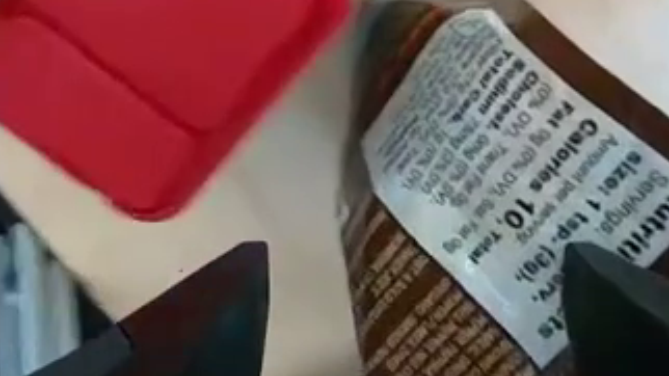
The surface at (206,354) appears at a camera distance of 7.5 cm.
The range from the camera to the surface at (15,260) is 24.6 cm.
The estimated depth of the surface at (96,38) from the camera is 10.9 cm.
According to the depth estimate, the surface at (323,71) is 19.1 cm from the camera.
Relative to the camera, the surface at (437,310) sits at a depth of 12.1 cm.
